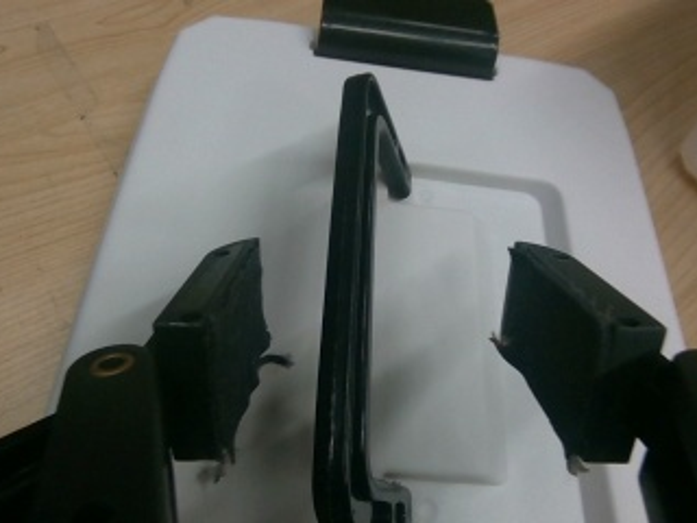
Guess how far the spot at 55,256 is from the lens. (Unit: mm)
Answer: 158
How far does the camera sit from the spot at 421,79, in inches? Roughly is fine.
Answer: 7
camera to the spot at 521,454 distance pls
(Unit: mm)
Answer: 128
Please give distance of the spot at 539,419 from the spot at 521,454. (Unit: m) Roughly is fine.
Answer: 0.01
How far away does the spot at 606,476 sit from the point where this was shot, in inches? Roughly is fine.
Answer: 5
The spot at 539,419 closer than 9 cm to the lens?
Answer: No
